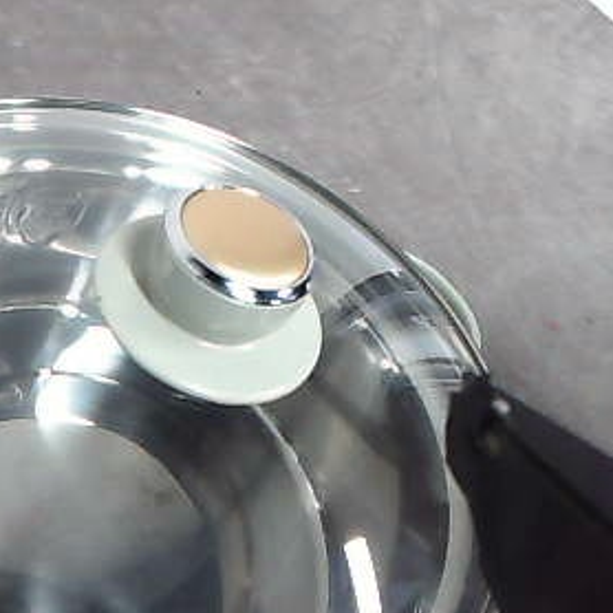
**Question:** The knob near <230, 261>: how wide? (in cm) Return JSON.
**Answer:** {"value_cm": 5.6}

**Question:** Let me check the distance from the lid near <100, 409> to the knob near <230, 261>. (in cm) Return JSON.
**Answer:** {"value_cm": 17.4}

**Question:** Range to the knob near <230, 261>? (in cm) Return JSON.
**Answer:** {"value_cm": 25.6}

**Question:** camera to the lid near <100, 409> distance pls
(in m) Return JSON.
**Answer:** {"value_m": 0.407}

